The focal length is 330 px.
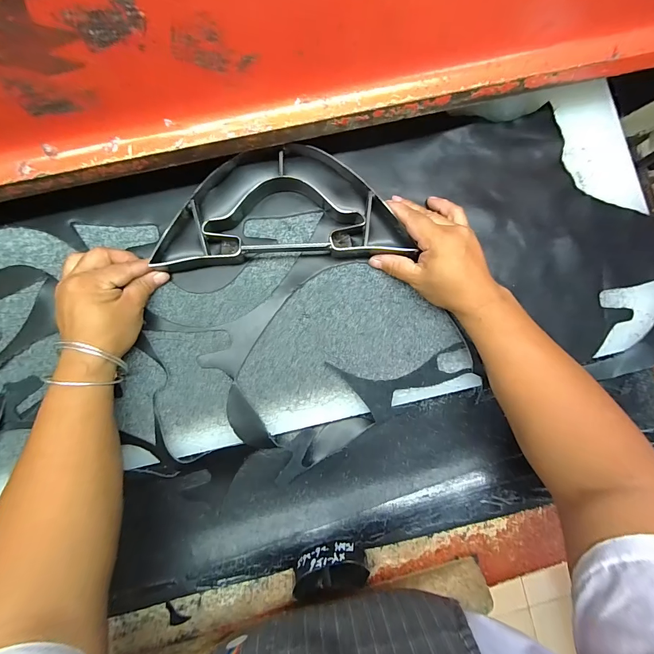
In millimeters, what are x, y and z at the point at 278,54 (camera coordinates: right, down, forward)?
(-39, -217, 263)

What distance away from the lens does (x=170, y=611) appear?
350 millimetres

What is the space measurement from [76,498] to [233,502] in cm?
16.1

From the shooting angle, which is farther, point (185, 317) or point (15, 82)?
point (185, 317)

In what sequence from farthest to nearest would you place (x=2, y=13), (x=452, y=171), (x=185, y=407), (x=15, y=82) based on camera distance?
(x=452, y=171) > (x=185, y=407) > (x=15, y=82) > (x=2, y=13)

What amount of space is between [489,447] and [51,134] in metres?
0.55

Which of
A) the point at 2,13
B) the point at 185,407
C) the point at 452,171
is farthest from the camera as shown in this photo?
the point at 452,171

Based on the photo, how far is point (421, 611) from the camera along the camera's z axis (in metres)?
0.24

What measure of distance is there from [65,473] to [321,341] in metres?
0.25

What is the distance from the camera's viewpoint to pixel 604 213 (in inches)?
15.53

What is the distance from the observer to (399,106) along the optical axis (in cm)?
32.5

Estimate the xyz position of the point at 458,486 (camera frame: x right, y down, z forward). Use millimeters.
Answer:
(151, 184, 380)

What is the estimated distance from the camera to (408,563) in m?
0.37

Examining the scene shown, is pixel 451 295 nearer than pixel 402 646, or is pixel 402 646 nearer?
pixel 402 646

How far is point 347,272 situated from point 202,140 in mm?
191

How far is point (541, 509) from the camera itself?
0.38 meters

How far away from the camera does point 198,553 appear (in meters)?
0.36

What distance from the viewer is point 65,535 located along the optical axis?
25.2cm

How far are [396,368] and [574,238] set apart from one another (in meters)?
0.26

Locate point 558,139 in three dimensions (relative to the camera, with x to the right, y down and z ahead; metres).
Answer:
(0.277, -0.224, 0.396)

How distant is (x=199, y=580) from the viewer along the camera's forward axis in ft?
1.15

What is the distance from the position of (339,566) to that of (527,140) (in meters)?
0.53

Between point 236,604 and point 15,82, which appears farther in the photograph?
point 236,604
